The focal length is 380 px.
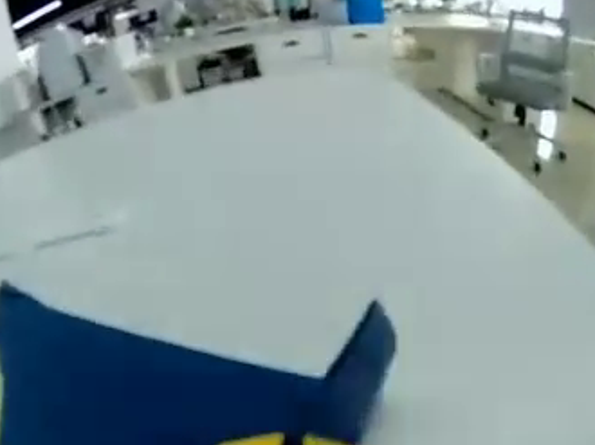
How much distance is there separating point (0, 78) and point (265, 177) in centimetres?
327.1

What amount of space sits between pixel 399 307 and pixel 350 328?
0.035 m

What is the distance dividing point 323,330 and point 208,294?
9.7 cm

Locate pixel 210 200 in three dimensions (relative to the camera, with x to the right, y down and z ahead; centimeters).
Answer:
(-9.5, -2.4, 40.4)

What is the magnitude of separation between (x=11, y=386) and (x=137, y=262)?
6.51 inches

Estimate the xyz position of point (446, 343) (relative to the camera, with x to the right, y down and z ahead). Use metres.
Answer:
(0.087, 0.069, 0.200)

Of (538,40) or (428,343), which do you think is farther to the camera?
(538,40)

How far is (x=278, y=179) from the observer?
1.372 ft

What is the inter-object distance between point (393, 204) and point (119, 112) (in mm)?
2302

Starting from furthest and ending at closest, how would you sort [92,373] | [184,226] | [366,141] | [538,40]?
1. [538,40]
2. [366,141]
3. [184,226]
4. [92,373]

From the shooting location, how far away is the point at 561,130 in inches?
96.73

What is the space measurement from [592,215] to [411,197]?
192.6cm

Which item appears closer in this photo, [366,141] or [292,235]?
[292,235]

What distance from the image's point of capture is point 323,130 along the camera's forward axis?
52.5 centimetres

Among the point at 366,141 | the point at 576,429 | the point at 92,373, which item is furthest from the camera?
the point at 366,141

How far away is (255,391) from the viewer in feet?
0.669

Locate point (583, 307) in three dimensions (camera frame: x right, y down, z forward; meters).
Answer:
(0.194, 0.052, 0.198)

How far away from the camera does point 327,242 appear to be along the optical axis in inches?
12.26

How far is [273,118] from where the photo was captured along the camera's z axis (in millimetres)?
608

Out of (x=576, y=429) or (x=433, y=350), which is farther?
(x=433, y=350)

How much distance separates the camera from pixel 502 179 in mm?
358

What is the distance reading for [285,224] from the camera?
1.129ft

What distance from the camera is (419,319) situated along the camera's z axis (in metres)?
0.222
